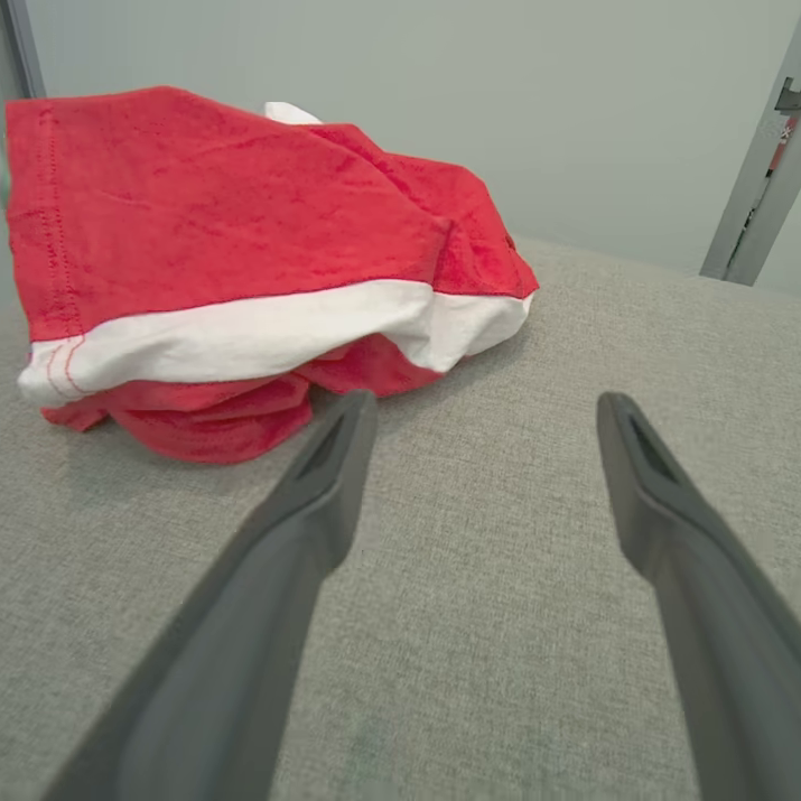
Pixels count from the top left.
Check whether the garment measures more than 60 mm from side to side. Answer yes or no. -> yes
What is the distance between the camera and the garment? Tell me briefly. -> 206 mm, roughly.
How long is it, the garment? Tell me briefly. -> Around 214 mm, longest side.
